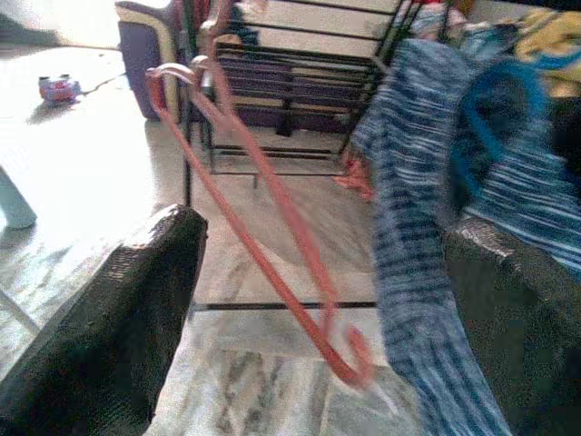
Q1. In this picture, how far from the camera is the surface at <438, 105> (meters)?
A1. 0.338

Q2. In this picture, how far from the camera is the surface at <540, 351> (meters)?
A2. 0.064

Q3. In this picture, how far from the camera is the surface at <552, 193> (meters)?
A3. 0.249

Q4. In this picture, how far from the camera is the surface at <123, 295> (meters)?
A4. 0.062

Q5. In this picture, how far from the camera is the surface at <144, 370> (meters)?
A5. 0.068

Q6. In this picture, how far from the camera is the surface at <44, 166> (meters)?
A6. 1.256

